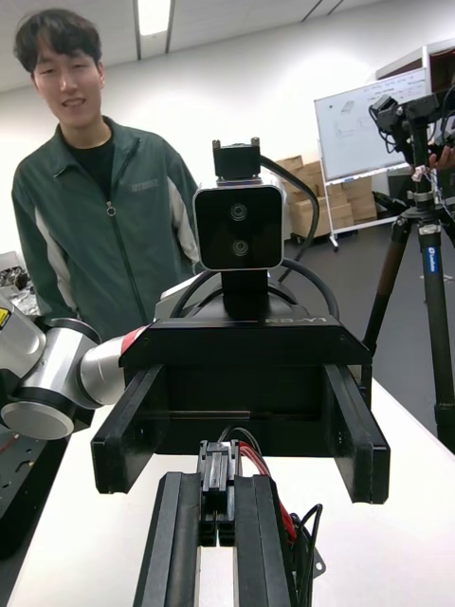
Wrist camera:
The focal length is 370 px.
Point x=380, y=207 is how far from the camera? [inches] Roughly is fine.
182 inches
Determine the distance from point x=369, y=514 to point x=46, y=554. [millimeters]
517 millimeters
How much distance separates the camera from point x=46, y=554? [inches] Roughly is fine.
24 inches
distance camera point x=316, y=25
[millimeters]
4304 millimeters
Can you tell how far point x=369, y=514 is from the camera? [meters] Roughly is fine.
0.53 meters
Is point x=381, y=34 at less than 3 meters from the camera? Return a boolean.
False
